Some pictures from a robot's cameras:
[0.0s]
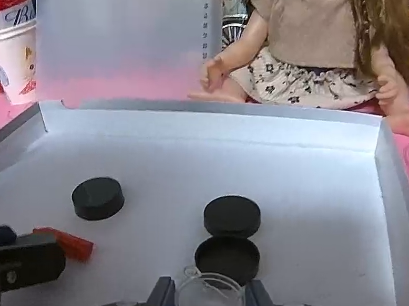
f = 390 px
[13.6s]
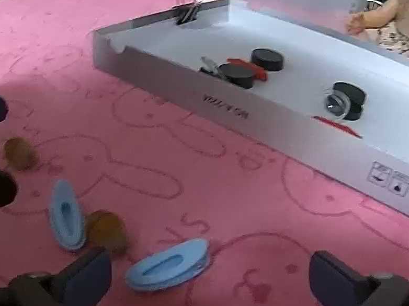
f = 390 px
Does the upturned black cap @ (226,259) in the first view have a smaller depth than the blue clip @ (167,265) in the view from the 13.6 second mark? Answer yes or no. No.
